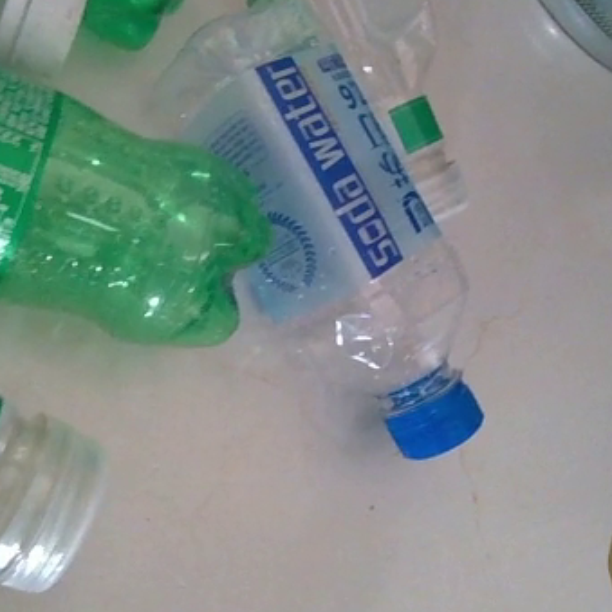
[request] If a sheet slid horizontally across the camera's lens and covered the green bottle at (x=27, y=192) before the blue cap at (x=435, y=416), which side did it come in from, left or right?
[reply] left
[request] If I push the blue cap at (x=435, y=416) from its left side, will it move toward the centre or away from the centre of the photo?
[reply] away from the centre
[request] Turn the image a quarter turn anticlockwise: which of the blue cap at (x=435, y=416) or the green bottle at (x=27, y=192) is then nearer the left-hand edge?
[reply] the green bottle
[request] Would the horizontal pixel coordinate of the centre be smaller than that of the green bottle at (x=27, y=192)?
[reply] no
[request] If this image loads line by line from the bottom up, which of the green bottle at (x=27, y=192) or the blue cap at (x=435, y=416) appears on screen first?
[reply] the blue cap
